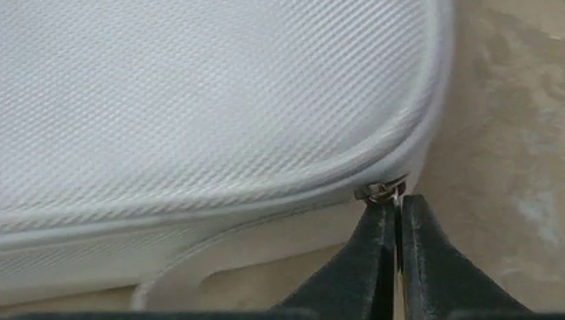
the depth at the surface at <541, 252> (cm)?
19.9 cm.
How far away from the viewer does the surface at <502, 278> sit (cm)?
19.8 cm.
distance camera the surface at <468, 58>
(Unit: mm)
229 mm.
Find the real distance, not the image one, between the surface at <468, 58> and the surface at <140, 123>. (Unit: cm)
14.5 cm.
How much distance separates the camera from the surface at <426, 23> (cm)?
13.4 cm.
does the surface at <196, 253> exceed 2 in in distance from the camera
Yes.
